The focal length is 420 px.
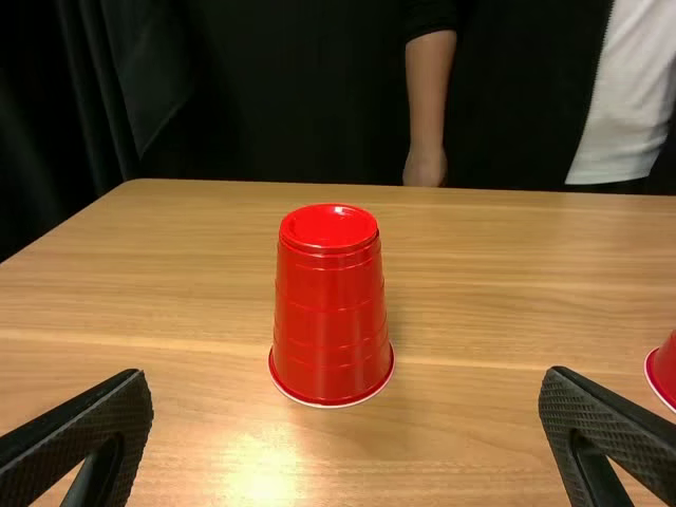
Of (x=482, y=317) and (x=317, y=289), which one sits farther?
(x=482, y=317)

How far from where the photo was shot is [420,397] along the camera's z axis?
0.280 metres

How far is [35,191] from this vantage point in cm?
68.8

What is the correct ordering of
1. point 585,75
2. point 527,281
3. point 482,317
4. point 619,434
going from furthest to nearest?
point 585,75 → point 527,281 → point 482,317 → point 619,434

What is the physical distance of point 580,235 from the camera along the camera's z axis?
1.581 feet

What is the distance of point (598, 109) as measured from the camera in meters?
0.587

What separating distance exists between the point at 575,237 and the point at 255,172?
0.513m

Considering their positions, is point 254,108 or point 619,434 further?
point 254,108

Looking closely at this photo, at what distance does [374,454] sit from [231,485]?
0.272ft

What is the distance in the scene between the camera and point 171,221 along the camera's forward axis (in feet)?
1.692

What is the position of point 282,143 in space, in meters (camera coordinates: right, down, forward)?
(-0.102, -0.187, 0.712)

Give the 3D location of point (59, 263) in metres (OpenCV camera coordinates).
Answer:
(-0.297, 0.013, 0.431)

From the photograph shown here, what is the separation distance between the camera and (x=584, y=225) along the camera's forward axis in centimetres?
50.4

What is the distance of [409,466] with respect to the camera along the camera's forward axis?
0.238 metres

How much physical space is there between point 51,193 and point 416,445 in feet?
2.402

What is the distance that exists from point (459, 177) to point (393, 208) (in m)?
0.226

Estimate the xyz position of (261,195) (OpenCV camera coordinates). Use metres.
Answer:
(-0.113, -0.079, 0.586)

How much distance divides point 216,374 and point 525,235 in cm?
37.3

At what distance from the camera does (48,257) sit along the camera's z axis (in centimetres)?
44.2

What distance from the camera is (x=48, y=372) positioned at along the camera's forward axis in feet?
0.984

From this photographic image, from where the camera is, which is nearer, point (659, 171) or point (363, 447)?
point (363, 447)

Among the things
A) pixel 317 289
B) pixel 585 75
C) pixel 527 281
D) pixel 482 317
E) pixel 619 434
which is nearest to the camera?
pixel 619 434

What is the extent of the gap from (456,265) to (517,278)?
5.9 cm
